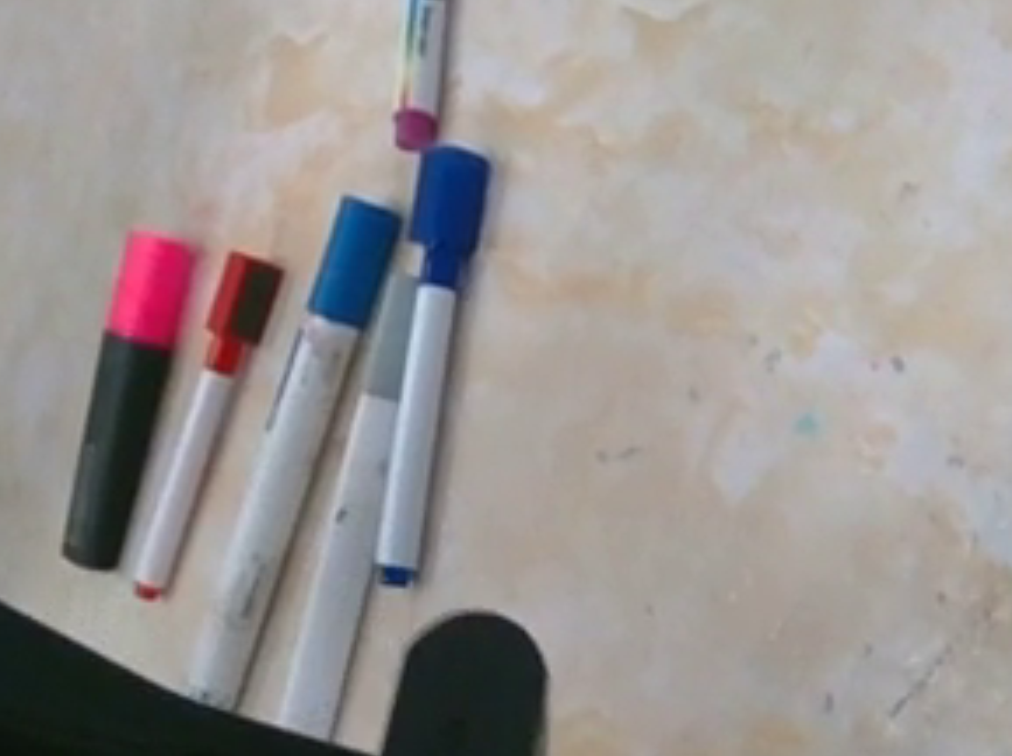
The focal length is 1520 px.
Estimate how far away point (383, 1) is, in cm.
40.8
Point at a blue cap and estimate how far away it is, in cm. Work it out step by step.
Position in the image: (362, 246)
Opposite edges: (338, 319), (373, 205)
Span in the image = √((373 − 338)² + (319 − 205)²) = 119 px
Real span ≈ 3.0 cm
Depth = focal length × real span / span in the image = 1520 × 3.0 / 119 = 38.3 cm
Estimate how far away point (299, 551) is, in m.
0.398
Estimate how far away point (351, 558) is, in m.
0.369
